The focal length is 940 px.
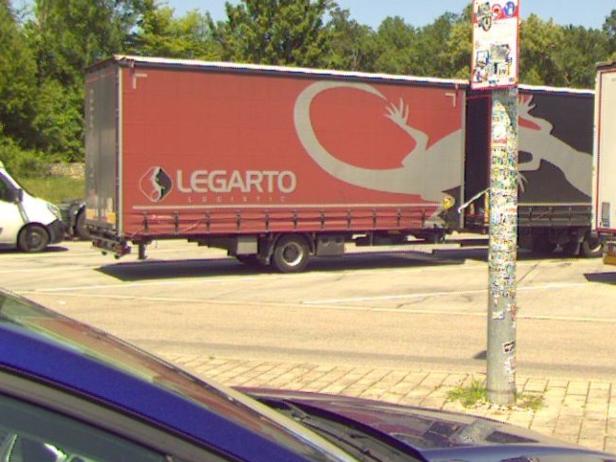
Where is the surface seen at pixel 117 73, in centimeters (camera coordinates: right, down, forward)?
(-346, -278, 1750)

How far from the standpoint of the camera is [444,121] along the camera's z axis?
68.0 feet

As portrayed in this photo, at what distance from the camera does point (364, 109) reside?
19.8 meters

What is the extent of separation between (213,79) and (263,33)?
2726cm

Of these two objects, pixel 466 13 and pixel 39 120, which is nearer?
pixel 466 13

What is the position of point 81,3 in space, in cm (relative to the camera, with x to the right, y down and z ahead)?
(-972, -946, 4151)

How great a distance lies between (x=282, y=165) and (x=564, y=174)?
7.47m

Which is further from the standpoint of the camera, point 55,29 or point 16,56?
point 55,29

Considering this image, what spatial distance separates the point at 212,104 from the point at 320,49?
3073 centimetres

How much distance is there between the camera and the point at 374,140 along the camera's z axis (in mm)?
19981

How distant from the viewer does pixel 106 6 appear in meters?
41.7

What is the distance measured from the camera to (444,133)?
2070 cm

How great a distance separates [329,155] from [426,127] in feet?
8.29

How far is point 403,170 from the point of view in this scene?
66.6 ft

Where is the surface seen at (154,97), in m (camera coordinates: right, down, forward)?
(-2.84, -2.41, 17.84)

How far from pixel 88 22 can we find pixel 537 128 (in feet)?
84.7

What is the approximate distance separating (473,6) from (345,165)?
13181 mm

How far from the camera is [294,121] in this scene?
19.1m

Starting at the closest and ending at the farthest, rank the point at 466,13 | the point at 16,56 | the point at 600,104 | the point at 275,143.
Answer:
the point at 466,13
the point at 600,104
the point at 275,143
the point at 16,56

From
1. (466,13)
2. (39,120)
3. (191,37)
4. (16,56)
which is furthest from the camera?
(191,37)

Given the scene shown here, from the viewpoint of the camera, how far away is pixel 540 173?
72.5 feet

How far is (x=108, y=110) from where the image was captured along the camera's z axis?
17.7m

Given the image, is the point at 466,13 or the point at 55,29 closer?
the point at 466,13
